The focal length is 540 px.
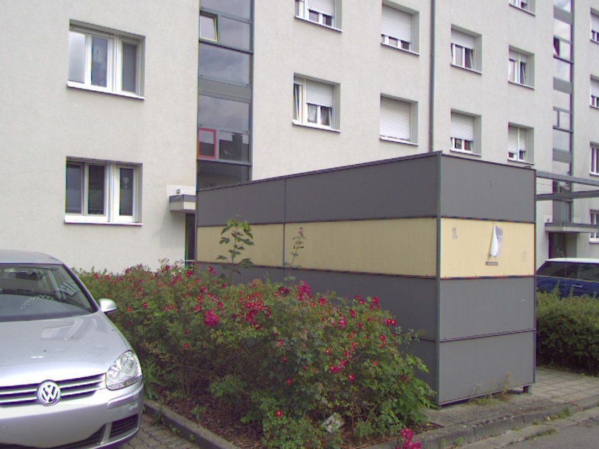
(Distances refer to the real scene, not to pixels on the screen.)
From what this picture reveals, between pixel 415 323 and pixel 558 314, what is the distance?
126 inches

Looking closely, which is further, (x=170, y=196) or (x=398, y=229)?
(x=170, y=196)

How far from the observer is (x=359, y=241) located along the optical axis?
5.85 m

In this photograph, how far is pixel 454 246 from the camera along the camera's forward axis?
5.36 meters

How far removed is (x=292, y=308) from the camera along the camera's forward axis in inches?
160

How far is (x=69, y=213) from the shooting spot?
36.9 ft

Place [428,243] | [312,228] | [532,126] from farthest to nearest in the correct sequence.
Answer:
[532,126], [312,228], [428,243]

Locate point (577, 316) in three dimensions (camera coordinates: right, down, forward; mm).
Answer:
(3443, 1117, 7411)

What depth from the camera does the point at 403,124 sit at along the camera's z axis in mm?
18346

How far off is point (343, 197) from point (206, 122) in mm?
10119

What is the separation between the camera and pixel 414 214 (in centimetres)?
533

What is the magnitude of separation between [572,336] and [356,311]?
4.09 meters

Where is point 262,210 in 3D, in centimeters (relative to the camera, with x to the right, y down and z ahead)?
(-49, -18, 713)

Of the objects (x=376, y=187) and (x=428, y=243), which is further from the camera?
(x=376, y=187)

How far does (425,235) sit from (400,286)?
55 cm

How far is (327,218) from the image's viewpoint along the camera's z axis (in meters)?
6.26

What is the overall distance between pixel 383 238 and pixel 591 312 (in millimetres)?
3520

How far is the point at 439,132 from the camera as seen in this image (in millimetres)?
19067

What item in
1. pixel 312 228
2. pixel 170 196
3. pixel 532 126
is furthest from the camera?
pixel 532 126

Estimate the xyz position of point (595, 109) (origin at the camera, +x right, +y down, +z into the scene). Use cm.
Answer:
(1276, -483, 2605)

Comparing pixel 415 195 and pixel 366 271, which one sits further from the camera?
pixel 366 271

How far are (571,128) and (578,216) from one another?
11.7ft

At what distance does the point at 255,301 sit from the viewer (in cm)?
436
